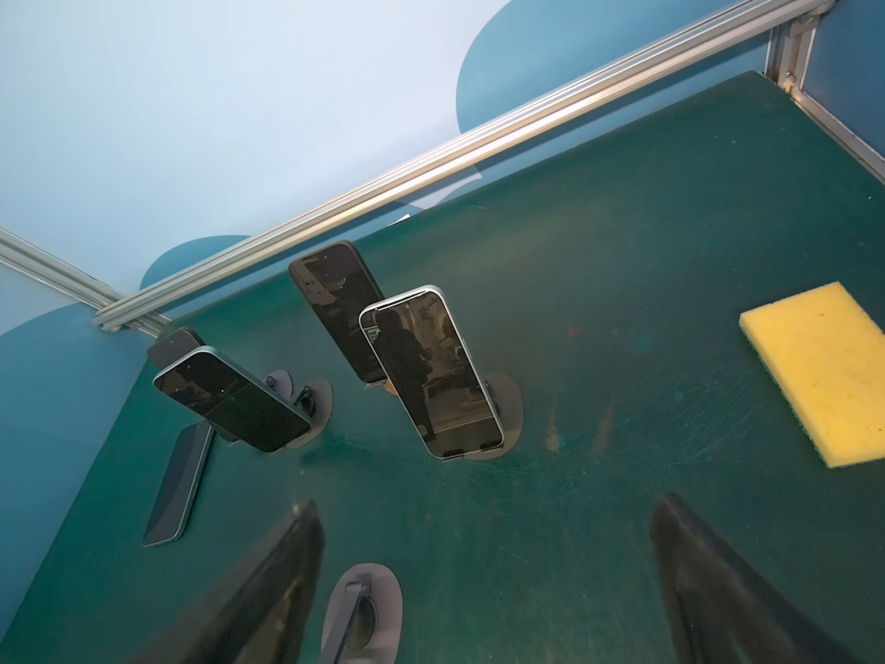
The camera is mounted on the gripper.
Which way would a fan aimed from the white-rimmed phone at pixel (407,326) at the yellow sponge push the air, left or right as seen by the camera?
right

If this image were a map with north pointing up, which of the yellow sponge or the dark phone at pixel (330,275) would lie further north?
the dark phone

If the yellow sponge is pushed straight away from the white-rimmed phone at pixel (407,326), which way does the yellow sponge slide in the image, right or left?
right

